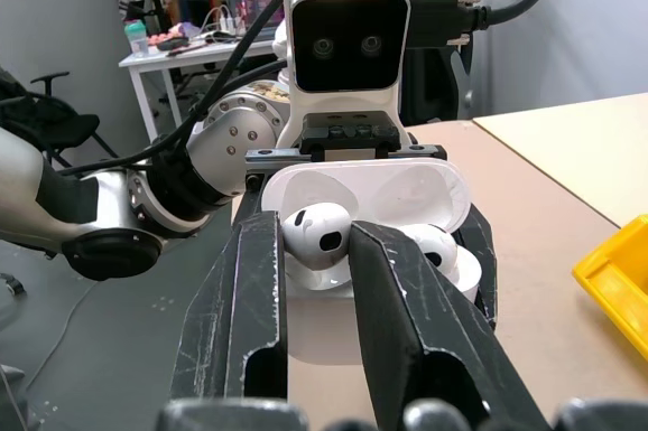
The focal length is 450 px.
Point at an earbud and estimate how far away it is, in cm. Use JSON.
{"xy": [316, 236], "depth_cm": 9.7}
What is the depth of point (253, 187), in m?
0.161
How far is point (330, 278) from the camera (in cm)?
10.6
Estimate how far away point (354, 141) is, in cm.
16.0
